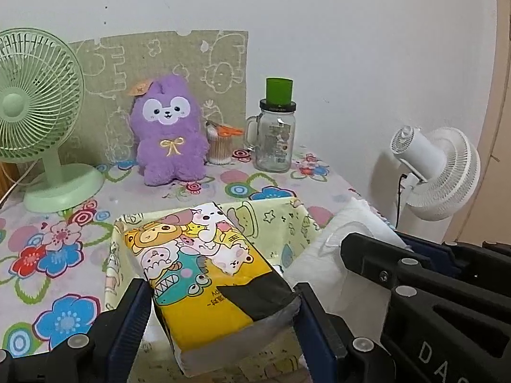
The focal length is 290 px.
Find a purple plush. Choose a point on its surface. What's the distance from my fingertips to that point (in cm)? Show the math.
Where the fingertips would meet: pixel (217, 285), depth ≈ 13.1 cm
Purple plush: pixel (171, 150), depth ≈ 51.4 cm
Forward = object depth − fingertip depth = 51.4 − 13.1 = 38.3 cm
Right of the fingertips ≈ -8.3 cm
Down from the fingertips ≈ -14.0 cm
Straight-line distance = √(forward² + right² + down²) = √(38.3² + (-8.3)² + (-14.0)²) = 41.6 cm
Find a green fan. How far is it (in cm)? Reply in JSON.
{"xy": [21, 84], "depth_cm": 30.9}
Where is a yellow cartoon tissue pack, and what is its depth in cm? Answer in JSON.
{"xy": [221, 303], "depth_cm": 9.3}
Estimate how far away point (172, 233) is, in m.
0.12
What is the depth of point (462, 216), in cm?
98.0
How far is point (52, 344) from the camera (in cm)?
25.3
